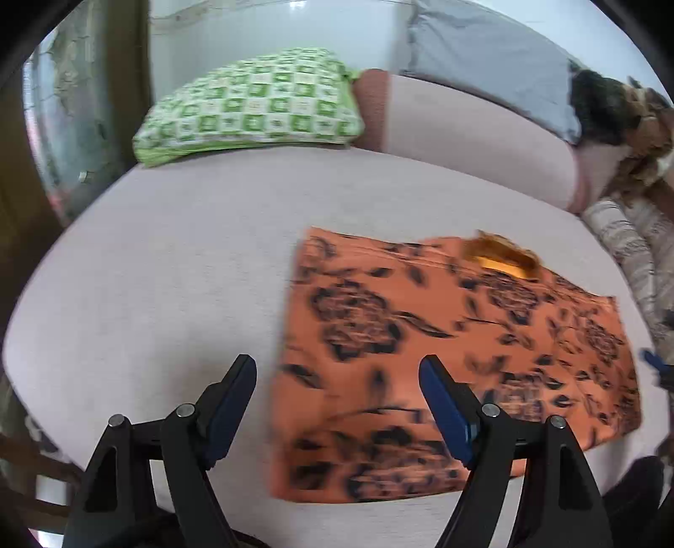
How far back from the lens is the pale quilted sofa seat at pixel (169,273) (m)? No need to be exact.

I'd estimate 0.25m.

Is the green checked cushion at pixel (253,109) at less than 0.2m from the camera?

nope

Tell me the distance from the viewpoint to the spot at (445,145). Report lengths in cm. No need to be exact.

The depth is 54cm.

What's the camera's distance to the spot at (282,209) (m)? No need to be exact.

Estimated at 0.35m.

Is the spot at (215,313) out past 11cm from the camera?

yep

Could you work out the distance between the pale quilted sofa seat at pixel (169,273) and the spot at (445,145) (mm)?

About 644mm.

